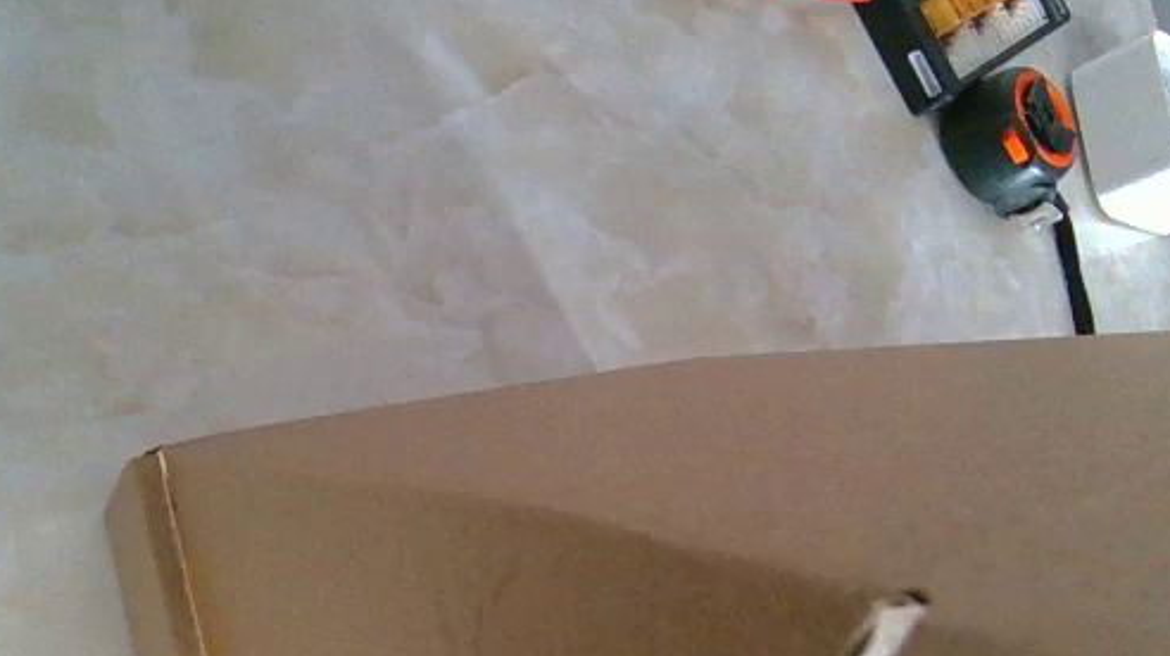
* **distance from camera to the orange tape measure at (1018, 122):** 388 millimetres
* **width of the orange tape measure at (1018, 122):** 57 millimetres
